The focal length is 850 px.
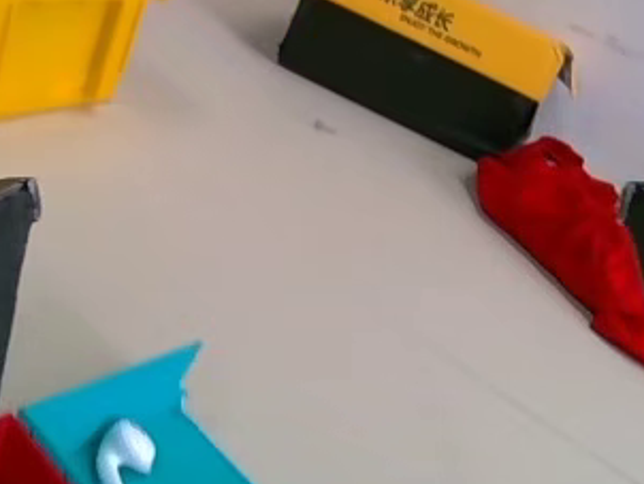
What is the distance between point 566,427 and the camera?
0.430 m

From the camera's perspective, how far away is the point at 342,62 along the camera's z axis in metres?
0.699

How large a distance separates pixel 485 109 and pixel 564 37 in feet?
0.588

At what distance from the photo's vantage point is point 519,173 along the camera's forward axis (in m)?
0.615

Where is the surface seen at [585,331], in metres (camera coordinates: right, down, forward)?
(0.161, 0.054, 0.529)

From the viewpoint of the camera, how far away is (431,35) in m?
0.677

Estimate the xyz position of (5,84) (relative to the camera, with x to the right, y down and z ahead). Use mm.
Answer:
(-163, -82, 423)

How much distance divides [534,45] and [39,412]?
52.2 cm

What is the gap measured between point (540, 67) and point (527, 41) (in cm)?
2.2

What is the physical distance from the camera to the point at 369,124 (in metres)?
0.686

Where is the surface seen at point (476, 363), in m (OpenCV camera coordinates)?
(0.080, 0.062, 0.447)

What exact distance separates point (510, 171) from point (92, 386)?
422 millimetres

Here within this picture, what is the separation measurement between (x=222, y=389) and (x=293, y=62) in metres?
0.421

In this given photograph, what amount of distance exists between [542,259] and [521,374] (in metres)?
0.148

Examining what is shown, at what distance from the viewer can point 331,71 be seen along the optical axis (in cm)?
70.4

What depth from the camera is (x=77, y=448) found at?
0.908 feet

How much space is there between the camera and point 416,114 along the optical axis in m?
0.704

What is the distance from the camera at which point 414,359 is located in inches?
16.73
